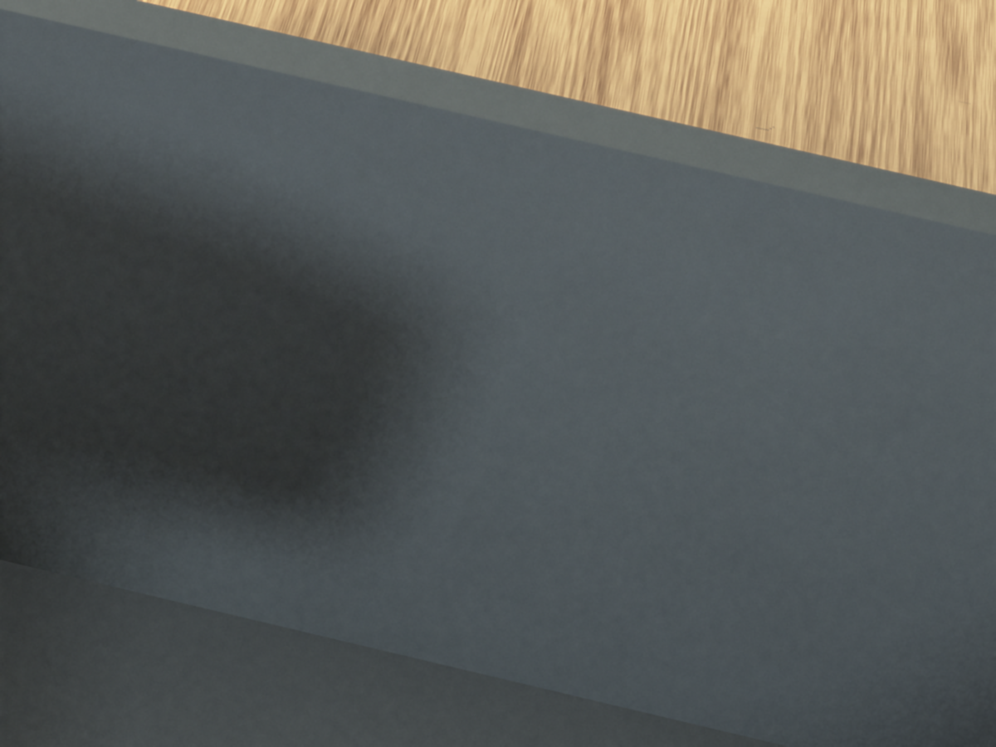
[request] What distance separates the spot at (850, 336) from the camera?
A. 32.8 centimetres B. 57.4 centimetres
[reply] A. 32.8 centimetres
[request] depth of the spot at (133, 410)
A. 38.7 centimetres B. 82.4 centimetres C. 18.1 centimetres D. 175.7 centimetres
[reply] A. 38.7 centimetres
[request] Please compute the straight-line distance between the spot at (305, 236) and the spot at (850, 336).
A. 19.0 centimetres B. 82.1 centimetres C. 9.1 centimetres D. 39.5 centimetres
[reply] C. 9.1 centimetres
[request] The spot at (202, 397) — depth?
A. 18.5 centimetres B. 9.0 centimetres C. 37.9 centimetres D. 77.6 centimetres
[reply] C. 37.9 centimetres
